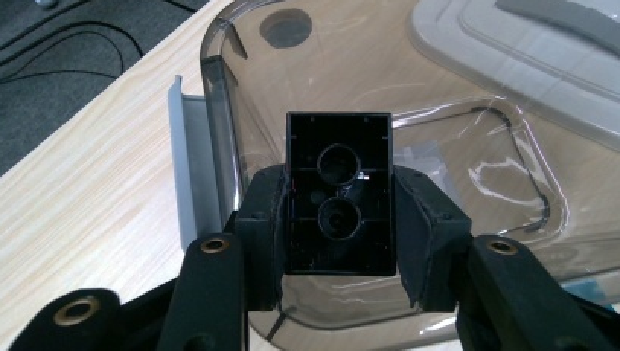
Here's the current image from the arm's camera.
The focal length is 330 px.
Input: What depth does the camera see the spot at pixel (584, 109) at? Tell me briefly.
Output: The camera sees the spot at pixel (584, 109) at a depth of 26.0 centimetres.
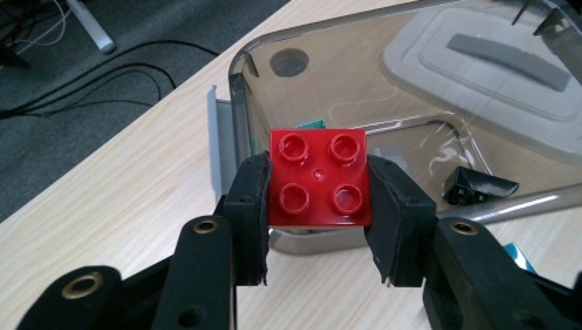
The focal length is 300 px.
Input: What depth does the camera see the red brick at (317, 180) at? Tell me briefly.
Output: The camera sees the red brick at (317, 180) at a depth of 9.6 centimetres.
